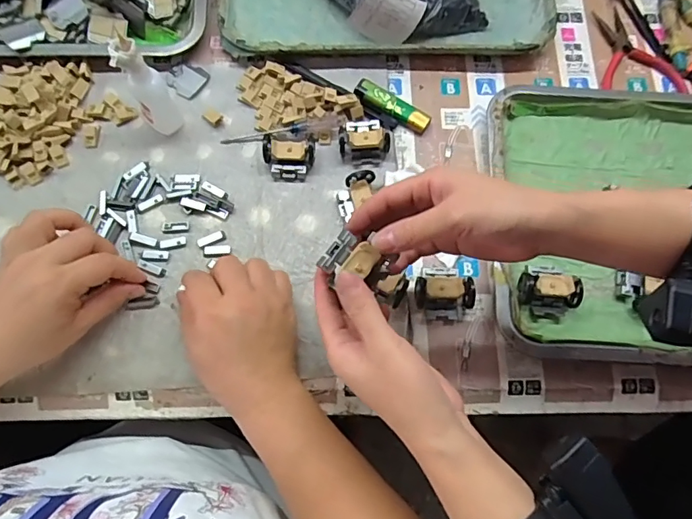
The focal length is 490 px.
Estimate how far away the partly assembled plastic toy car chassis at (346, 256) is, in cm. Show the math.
Endpoints: (367, 240), (331, 285)
Actual size ≈ 4.0 cm
Size in pixels = √((367 − 331)² + (285 − 240)²) = 58 px
Depth = focal length × actual size ÷ size in pixels = 490 × 4.0 ÷ 58 = 33.8 cm
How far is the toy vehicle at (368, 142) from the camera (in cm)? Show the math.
Endpoints: (338, 142), (391, 142)
Actual size ≈ 5.0 cm
Size in pixels = 391 − 338 = 53 px
Depth = focal length × actual size ÷ size in pixels = 490 × 5.0 ÷ 53 = 46.2 cm
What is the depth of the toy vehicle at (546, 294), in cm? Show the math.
Endpoints: (517, 294), (584, 294)
Actual size ≈ 5.6 cm
Size in pixels = 584 − 517 = 67 px
Depth = focal length × actual size ÷ size in pixels = 490 × 5.6 ÷ 67 = 41.0 cm
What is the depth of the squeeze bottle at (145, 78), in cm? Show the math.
Endpoints: (115, 37), (176, 132)
Actual size ≈ 9.9 cm
Size in pixels = √((176 − 115)² + (132 − 37)²) = 113 px
Depth = focal length × actual size ÷ size in pixels = 490 × 9.9 ÷ 113 = 42.9 cm
